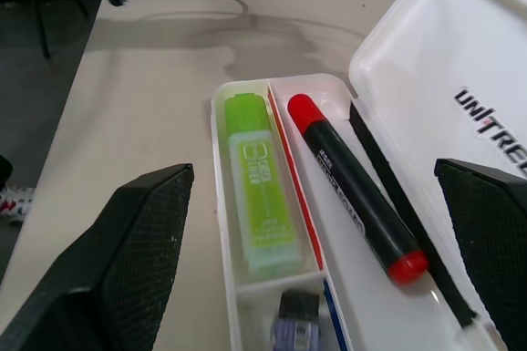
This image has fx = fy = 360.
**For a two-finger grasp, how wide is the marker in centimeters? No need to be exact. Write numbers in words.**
two centimetres

